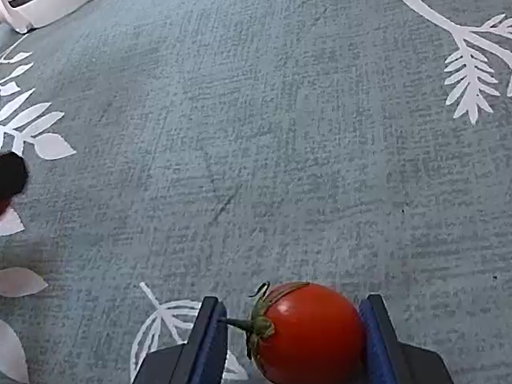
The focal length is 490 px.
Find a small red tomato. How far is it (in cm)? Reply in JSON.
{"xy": [303, 329], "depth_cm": 10.6}
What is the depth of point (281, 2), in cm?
25.9
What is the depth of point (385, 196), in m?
0.155
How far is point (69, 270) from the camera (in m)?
0.178
